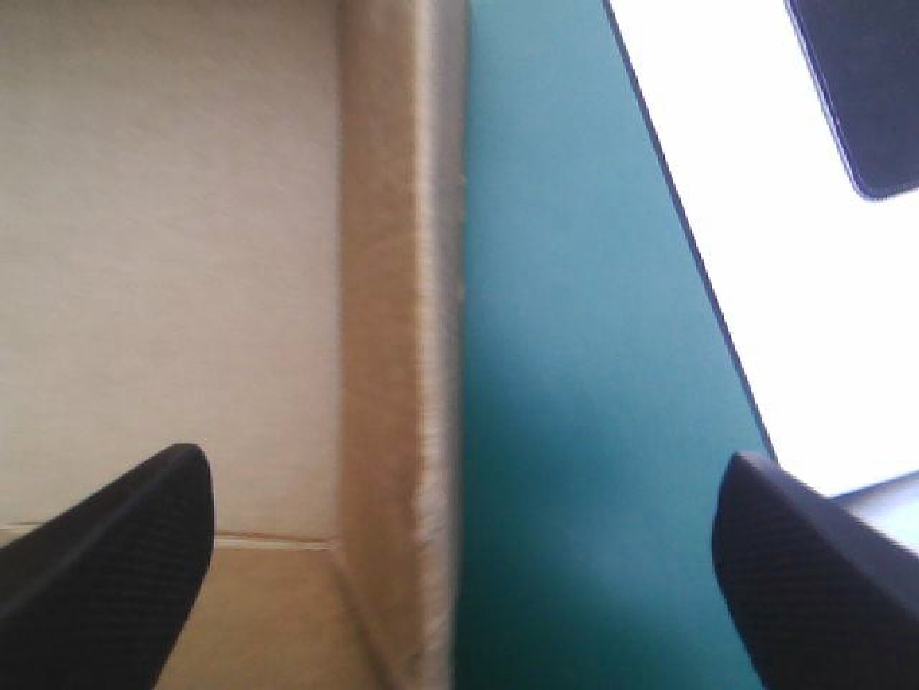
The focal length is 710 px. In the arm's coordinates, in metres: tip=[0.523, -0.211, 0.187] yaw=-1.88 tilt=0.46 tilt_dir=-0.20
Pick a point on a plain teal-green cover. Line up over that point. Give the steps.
Plain teal-green cover: at (608, 410)
Spot straight below the gripper: (479, 443)
Gap right in the picture ≈ 0.042 m
Gap up in the picture ≈ 0.012 m
Picture right, in the arm's axes = (cos(yaw), sin(yaw)) = (cos(-1.88), sin(-1.88)) = (-0.304, -0.953)
Picture up, in the arm's axes = (-sin(yaw), cos(yaw)) = (0.953, -0.304)
Move = gap right × picture right + gap up × picture up = 0.042 × (-0.304, -0.953) + 0.012 × (0.953, -0.304) = (-0.001, -0.044) m
Target = tip + move = (0.523, -0.211) + (-0.001, -0.044) = (0.522, -0.255) m
Distance to move = √((-0.001)² + (-0.044)²) = 0.044 m
Lined up already (within 0.02 m)? 0.044 ≥ 0.02, so no
